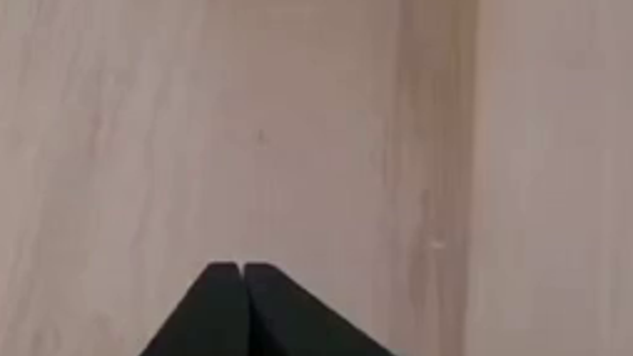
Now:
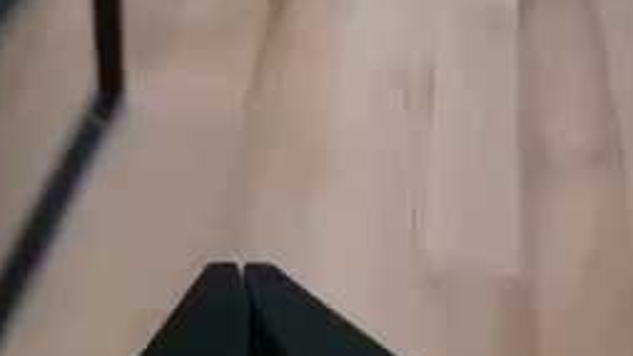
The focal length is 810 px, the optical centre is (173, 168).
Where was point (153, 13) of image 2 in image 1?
out of view
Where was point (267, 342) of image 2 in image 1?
on the gripper
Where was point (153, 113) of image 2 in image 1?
out of view
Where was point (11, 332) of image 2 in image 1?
out of view
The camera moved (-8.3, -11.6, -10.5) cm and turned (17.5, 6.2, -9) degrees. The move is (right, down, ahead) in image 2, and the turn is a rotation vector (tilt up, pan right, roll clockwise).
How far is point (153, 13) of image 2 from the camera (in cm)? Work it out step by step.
Same point in image 1: out of view, so can't triangulate
Depth ≈ 45.7 cm
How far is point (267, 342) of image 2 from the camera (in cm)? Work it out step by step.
Same point in image 1: it moves with the camera, so can't triangulate
Depth ≈ 8.1 cm
